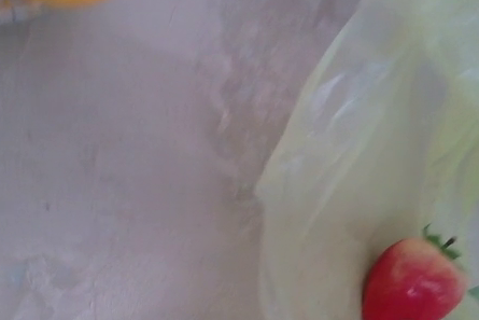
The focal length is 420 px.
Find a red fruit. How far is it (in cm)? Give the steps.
Location: (414, 281)
Endpoints: (363, 300), (459, 267)
Apparent size = √((459 - 363)² + (300 - 267)²) = 102 px
Real size ≈ 6.7 cm
Depth = focal length × real size / apparent size = 420 × 6.7 / 102 = 27.6 cm
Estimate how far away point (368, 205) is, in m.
0.330
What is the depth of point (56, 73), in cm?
19.4
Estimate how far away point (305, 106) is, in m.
0.299
